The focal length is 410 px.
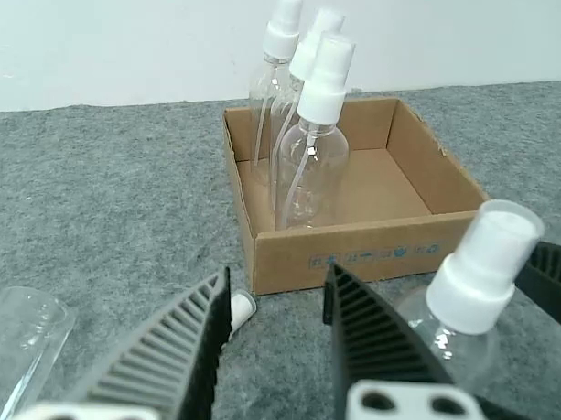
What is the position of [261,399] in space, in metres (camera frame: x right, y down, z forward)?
(-0.010, 0.101, 0.219)

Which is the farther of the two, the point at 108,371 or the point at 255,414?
the point at 255,414

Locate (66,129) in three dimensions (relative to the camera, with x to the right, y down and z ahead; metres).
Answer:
(-0.214, -0.081, 0.412)

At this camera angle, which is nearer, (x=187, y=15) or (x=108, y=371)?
(x=108, y=371)

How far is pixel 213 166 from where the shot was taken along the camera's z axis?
38.0 centimetres

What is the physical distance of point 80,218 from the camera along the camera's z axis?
0.322 metres

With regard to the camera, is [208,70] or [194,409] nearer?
[194,409]

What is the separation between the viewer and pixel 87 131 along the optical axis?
1.357 ft

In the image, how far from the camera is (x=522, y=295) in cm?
27.7

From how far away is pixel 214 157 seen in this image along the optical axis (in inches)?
15.29

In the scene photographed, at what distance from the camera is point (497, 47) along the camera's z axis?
49.1cm

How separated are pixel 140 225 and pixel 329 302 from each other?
9.44 inches

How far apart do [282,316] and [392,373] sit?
0.183 metres

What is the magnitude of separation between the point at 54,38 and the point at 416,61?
38.9 cm

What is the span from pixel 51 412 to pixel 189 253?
0.231 m

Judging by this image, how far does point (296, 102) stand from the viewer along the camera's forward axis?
26.7 cm

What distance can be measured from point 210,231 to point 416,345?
0.242m

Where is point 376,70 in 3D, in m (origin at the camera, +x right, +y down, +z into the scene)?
(0.112, -0.162, 0.484)

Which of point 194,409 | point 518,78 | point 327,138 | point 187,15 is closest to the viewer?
point 194,409

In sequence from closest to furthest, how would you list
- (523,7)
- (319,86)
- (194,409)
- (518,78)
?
(194,409)
(319,86)
(523,7)
(518,78)

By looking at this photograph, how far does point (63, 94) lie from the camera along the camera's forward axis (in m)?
0.439

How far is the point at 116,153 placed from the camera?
39.0 cm

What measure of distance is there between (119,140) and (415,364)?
386 mm
